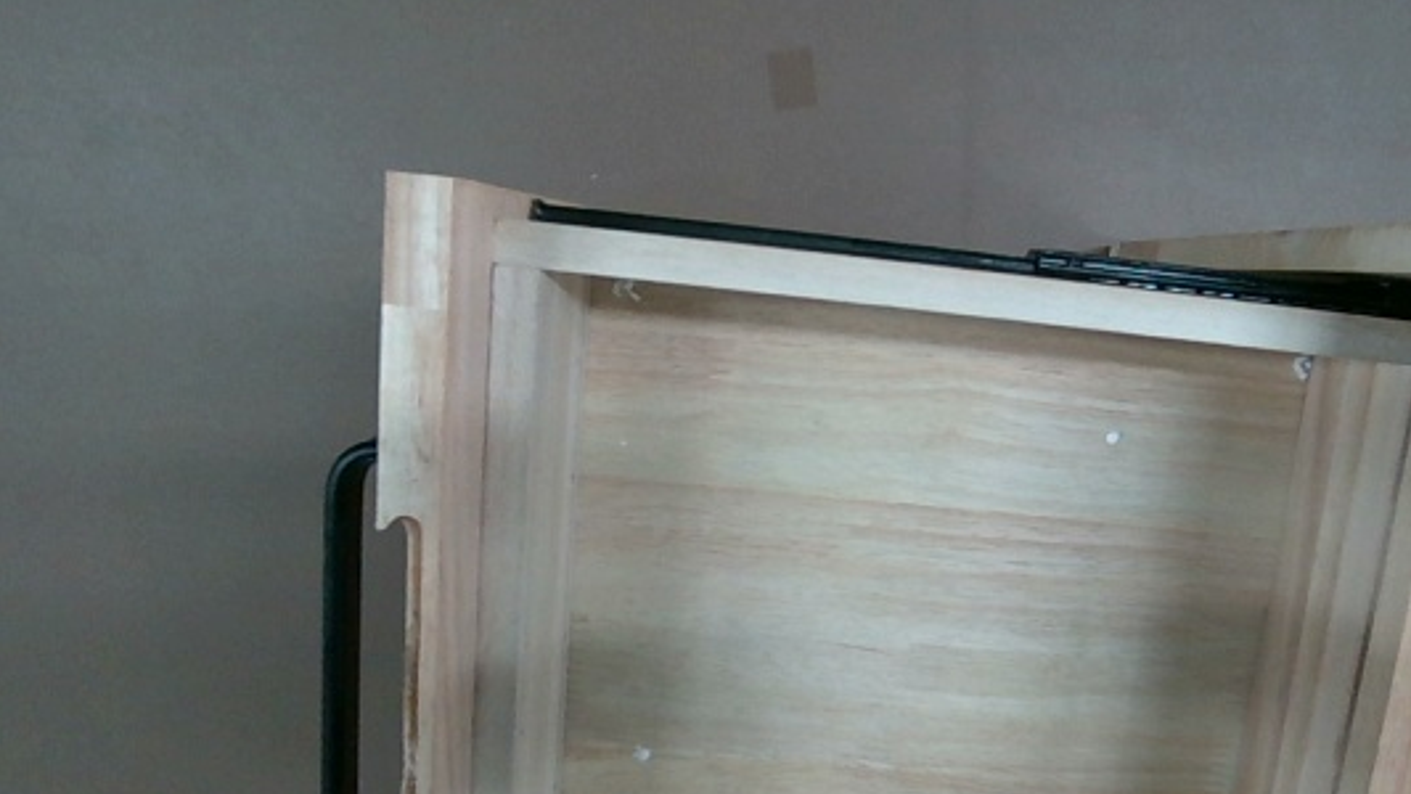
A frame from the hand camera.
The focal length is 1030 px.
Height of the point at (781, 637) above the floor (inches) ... 8.5
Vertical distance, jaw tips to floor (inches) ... 16.8
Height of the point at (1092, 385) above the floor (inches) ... 8.5
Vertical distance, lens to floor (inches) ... 22.7
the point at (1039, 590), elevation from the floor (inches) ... 8.4
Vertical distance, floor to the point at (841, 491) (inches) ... 8.5
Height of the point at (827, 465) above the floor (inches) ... 8.5
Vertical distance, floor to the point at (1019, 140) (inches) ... 0.0
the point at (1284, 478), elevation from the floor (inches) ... 8.5
